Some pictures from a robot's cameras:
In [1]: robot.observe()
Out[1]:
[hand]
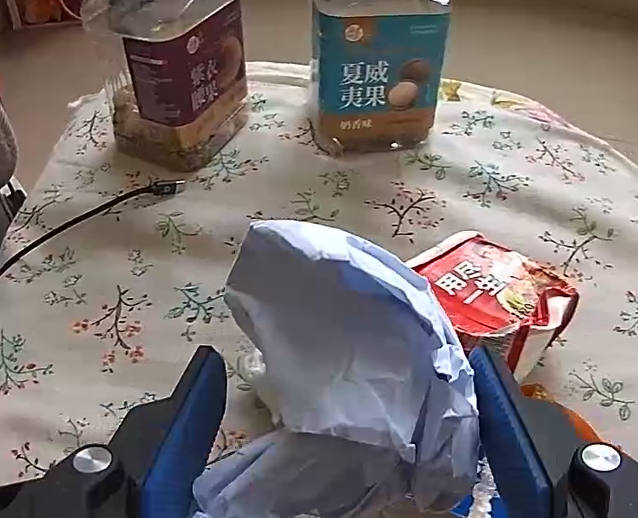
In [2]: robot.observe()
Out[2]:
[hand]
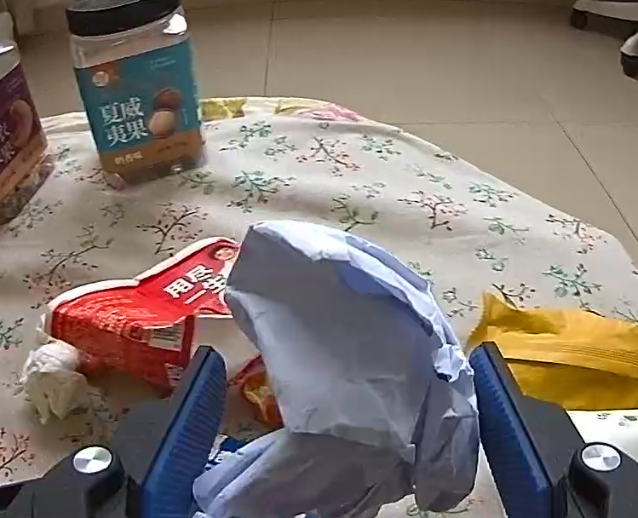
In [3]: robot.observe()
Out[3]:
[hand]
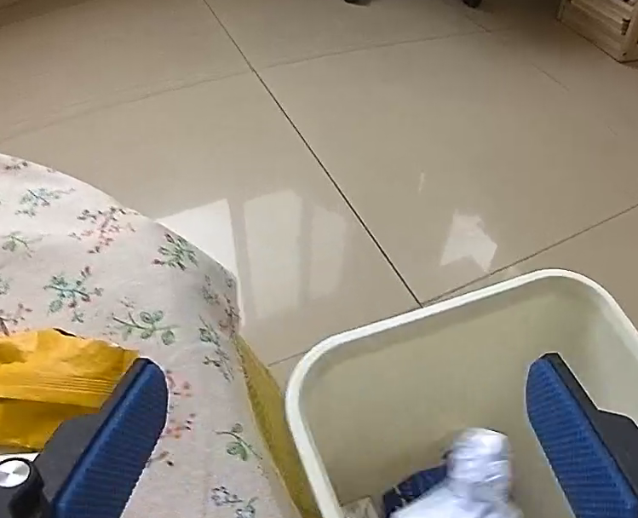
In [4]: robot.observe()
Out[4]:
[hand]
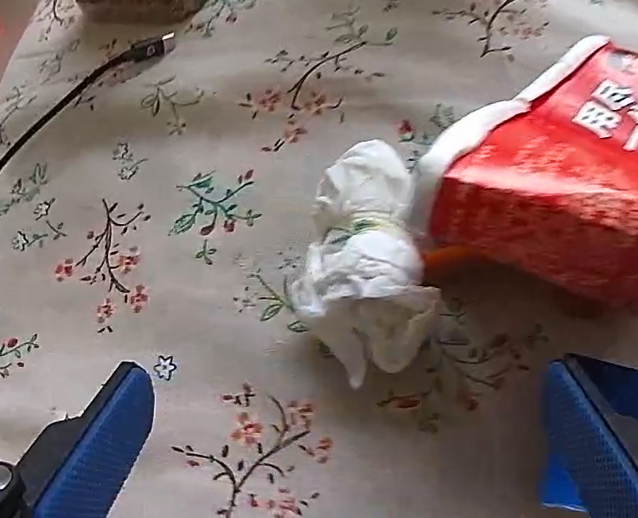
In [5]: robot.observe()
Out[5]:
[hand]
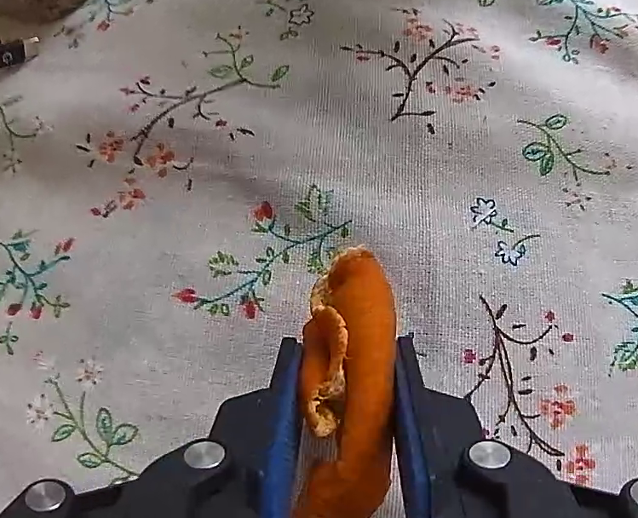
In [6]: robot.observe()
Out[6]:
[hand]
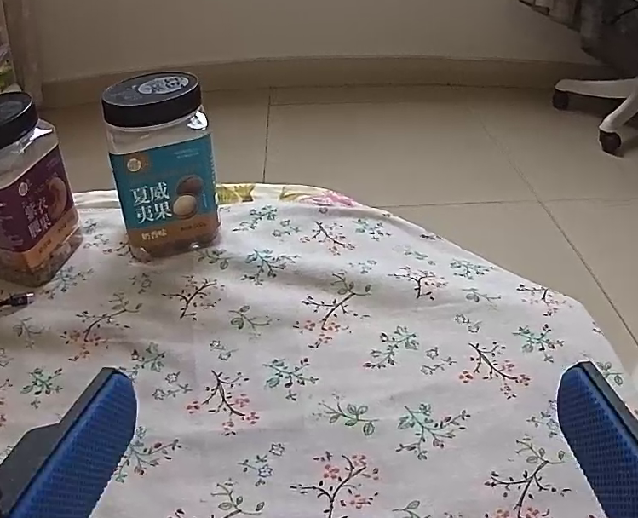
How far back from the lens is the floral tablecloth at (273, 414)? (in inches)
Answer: Approximately 14.0 in.
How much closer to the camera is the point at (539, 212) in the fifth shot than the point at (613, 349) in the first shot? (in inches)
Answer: 5.1 in.
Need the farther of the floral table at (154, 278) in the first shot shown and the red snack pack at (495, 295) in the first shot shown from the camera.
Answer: The floral table.
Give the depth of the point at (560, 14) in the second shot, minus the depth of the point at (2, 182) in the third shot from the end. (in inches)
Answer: 46.1 in.
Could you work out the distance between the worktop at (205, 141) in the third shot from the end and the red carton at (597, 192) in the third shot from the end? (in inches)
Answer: Approximately 6.6 in.
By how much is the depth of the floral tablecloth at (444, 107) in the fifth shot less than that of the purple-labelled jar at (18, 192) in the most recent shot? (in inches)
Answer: 9.6 in.
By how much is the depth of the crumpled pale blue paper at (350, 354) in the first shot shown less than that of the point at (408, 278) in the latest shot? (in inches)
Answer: 14.4 in.
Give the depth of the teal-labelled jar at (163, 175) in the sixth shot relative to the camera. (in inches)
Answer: Approximately 17.6 in.
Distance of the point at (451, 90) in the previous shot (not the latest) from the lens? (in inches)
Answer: Approximately 6.5 in.
